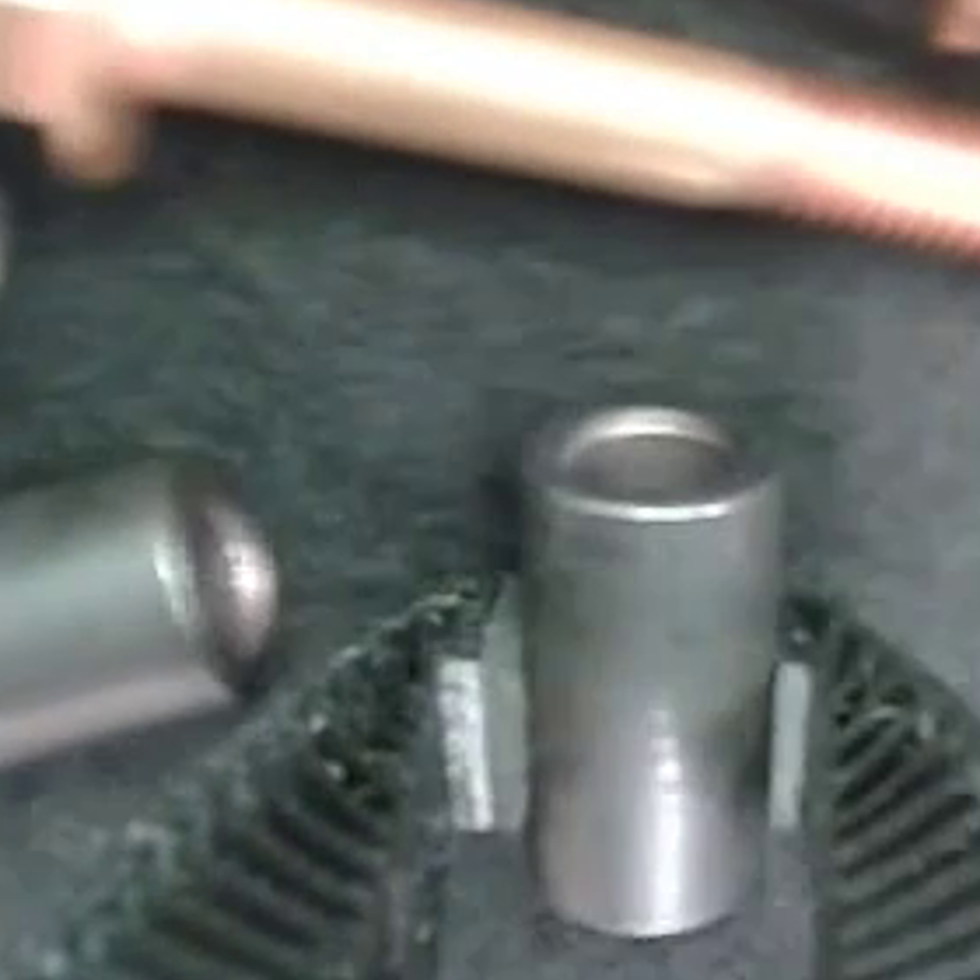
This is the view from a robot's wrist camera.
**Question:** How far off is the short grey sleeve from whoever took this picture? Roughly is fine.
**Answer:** about 11 cm

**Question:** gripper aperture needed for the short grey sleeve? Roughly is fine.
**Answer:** about 2 cm

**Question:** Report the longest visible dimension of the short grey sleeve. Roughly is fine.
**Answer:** about 4 cm

